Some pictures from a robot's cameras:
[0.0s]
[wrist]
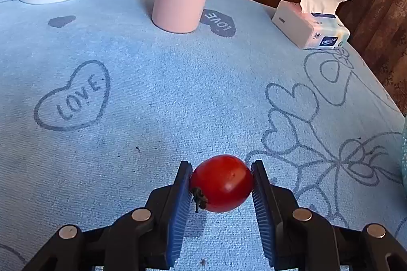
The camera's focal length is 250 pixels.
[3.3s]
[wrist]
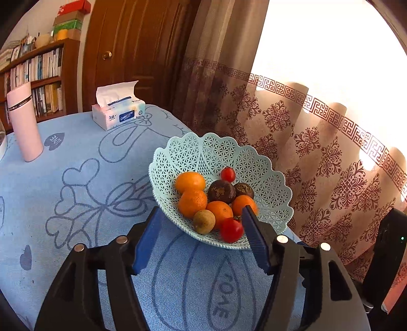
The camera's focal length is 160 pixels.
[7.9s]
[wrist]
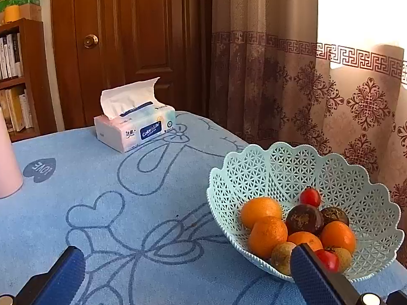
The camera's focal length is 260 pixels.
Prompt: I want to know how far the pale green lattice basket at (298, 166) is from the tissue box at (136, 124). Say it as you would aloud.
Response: ten inches

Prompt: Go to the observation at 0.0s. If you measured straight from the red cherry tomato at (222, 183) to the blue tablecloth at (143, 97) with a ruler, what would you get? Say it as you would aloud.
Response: five inches

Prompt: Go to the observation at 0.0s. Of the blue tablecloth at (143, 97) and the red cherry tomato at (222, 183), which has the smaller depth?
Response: the red cherry tomato

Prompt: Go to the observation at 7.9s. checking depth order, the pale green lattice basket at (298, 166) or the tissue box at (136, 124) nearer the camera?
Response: the pale green lattice basket

